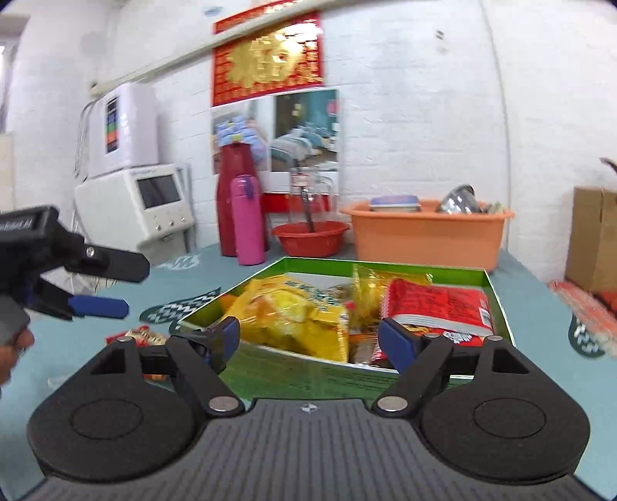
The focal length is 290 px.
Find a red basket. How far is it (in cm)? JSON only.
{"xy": [299, 242], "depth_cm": 61.5}
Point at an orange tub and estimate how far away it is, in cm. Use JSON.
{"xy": [427, 237], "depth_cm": 44.0}
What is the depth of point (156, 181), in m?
0.76
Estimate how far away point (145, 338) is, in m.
0.25
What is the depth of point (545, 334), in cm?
25.1
